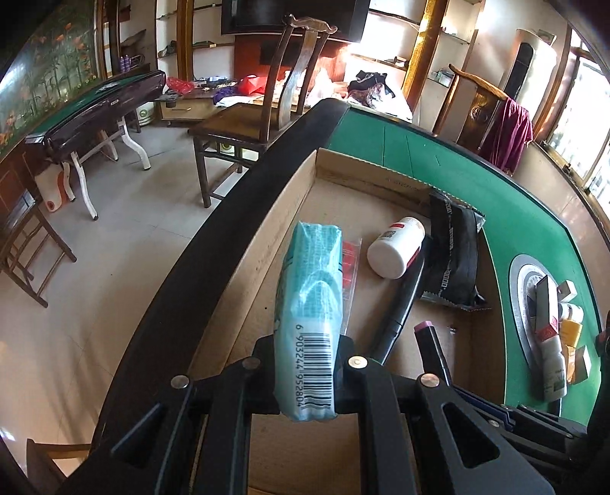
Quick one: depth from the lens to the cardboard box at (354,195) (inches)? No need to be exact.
approx. 10 in
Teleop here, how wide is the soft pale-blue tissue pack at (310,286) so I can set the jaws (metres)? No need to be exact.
approx. 0.02 m
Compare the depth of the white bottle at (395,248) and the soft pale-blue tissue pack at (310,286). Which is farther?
the white bottle
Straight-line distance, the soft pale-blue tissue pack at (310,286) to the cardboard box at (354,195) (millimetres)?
approx. 194 mm
